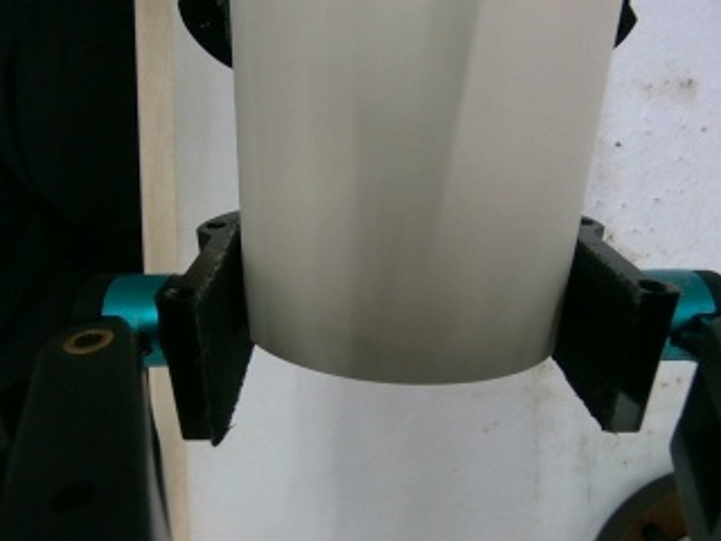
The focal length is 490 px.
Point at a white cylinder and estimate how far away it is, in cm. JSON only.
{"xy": [420, 102], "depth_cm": 5.8}
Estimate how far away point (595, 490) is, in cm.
20.6
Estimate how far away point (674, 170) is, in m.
0.206
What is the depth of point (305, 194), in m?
0.065
